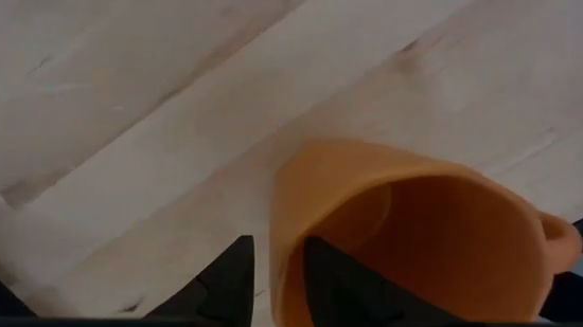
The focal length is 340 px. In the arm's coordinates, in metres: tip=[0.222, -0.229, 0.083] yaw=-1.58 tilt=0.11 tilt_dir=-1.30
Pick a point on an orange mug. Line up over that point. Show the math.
Orange mug: pixel (418, 232)
Where the gripper would land: (247, 172)
Gap right in the picture ≈ 0.082 m
Gap up in the picture ≈ -0.021 m
Picture right, in the arm's axes = (cos(yaw), sin(yaw)) = (cos(-1.58), sin(-1.58)) = (-0.009, -1.000)
Picture up, in the arm's axes = (-sin(yaw), cos(yaw)) = (1.000, -0.009)
Move = gap right × picture right + gap up × picture up = 0.082 × (-0.009, -1.000) + (-0.021) × (1.000, -0.009) = (-0.022, -0.082) m
Goal = tip + move = (0.222, -0.229) + (-0.022, -0.082) = (0.200, -0.311) m
Length of the move = √((-0.022)² + (-0.082)²) = 0.085 m
Lined up before the move (within 0.02 m)? 0.085 ≥ 0.02, so no
